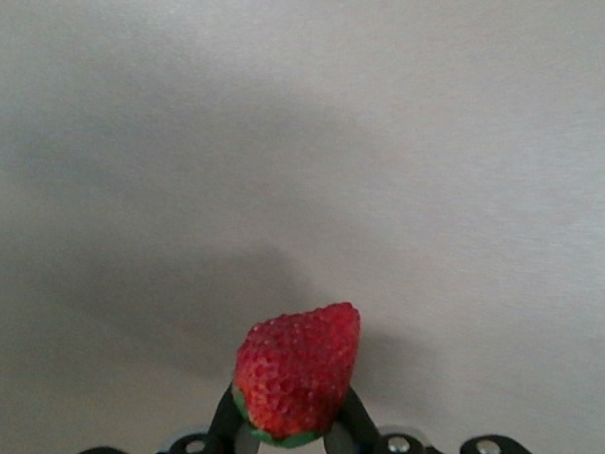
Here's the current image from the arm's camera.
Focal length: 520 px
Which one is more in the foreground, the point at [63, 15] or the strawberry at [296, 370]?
strawberry at [296, 370]

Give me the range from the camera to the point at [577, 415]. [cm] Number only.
17.3

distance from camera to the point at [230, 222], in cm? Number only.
18.6

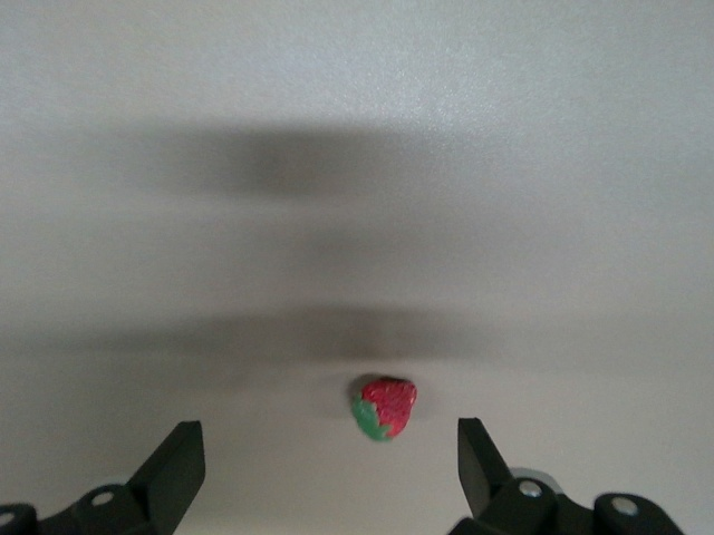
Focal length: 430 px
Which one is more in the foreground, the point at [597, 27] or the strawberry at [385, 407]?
point at [597, 27]

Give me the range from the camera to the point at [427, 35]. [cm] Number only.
19.2

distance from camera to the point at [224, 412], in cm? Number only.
25.7

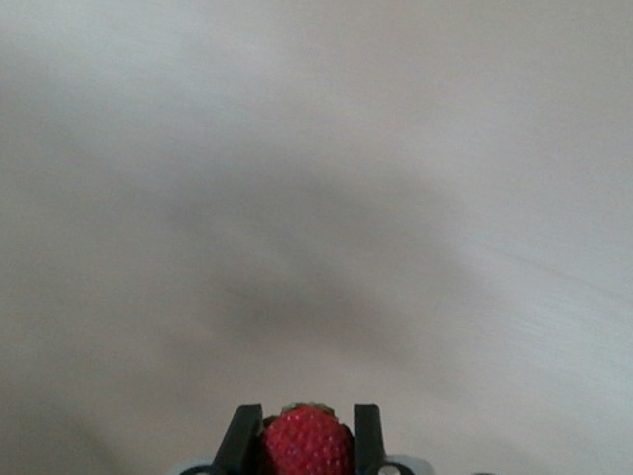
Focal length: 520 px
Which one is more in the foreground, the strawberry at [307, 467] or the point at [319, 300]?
strawberry at [307, 467]

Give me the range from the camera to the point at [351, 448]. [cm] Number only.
13.8

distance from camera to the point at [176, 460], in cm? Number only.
27.1

